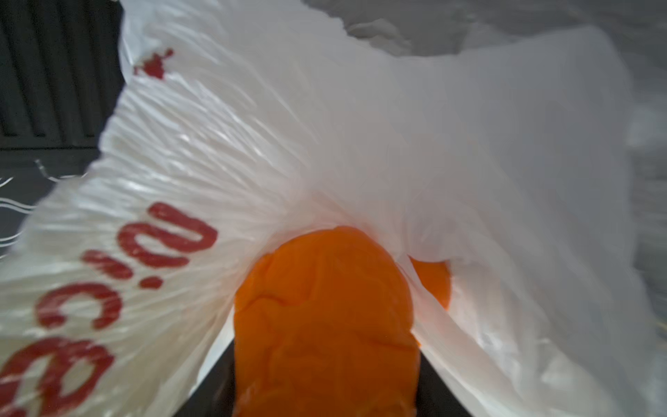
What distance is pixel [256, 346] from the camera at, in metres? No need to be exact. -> About 0.06 m.
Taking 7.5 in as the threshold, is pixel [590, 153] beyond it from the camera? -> No.
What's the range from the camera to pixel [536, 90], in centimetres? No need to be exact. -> About 12 cm.
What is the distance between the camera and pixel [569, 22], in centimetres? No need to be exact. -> About 11 cm.
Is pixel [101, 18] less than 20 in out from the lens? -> Yes.
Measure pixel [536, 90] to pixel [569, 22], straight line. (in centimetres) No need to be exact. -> About 3 cm.
